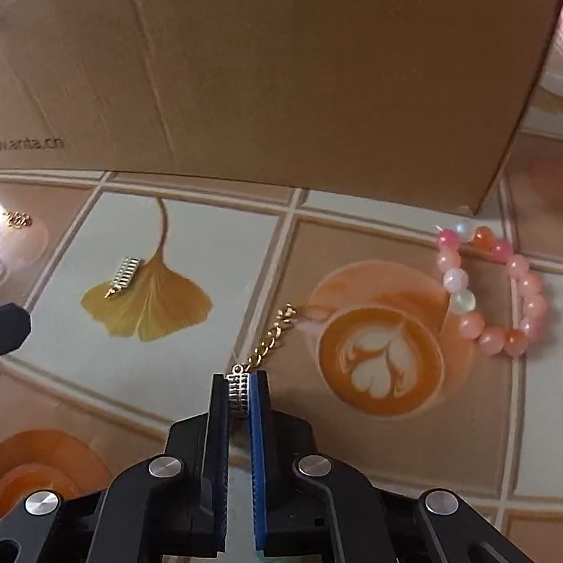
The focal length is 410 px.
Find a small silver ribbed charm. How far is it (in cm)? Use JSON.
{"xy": [129, 265], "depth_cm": 16.2}
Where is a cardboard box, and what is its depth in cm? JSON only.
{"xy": [345, 46], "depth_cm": 11.0}
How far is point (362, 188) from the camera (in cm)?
16.6
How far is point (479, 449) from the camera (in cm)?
11.6
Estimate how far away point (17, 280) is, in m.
0.160
